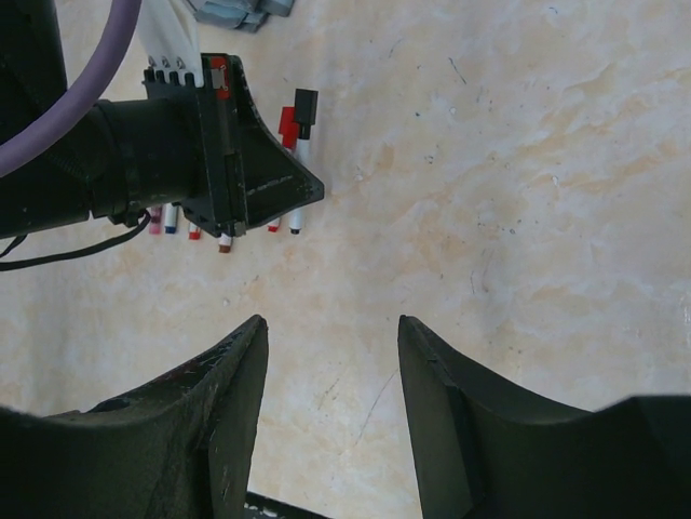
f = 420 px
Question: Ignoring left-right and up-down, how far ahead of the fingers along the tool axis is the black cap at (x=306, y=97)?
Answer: ~189 millimetres

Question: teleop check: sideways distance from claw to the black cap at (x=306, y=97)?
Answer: left: 22 millimetres

